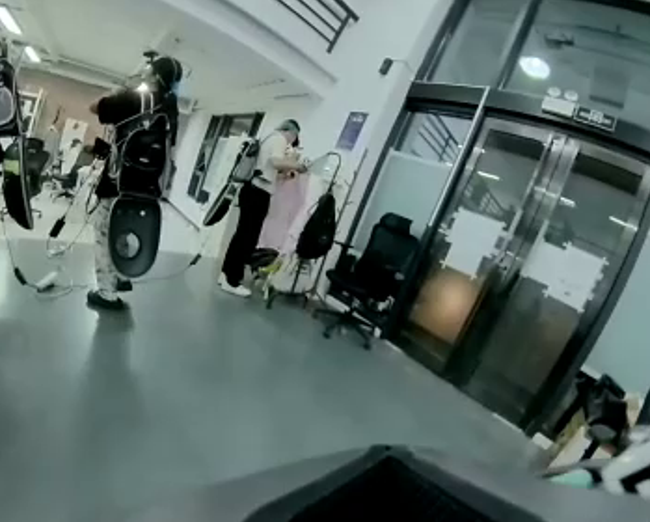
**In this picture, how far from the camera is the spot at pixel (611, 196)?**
1.49 m.

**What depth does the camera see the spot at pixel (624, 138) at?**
1.34 m.

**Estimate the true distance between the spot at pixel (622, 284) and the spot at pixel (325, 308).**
2.60 m.

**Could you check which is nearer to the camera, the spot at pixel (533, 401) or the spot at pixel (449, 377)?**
The spot at pixel (533, 401).

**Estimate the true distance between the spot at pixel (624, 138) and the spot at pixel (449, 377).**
2.53 m.

